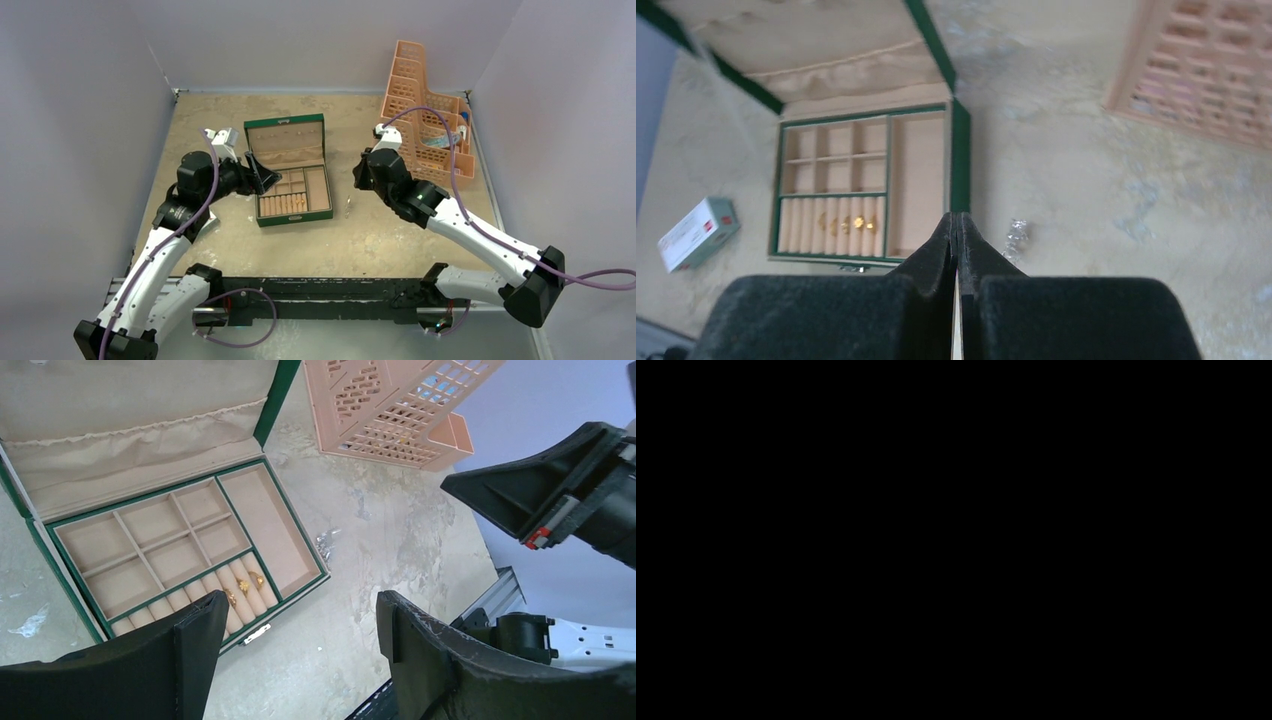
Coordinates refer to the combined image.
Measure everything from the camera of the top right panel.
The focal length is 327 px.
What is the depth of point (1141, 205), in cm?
31.2
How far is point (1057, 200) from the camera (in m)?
0.338
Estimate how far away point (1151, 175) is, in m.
0.312
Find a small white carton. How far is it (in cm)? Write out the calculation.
Pixel: (697, 231)
Endpoints: (665, 266), (732, 204)
Span in pixels = √((732 − 665)² + (266 − 204)²) = 91 px
Physical span ≈ 12.4 cm
Distance = focal length × physical span / span in pixels = 327 × 12.4 / 91 = 44.6 cm
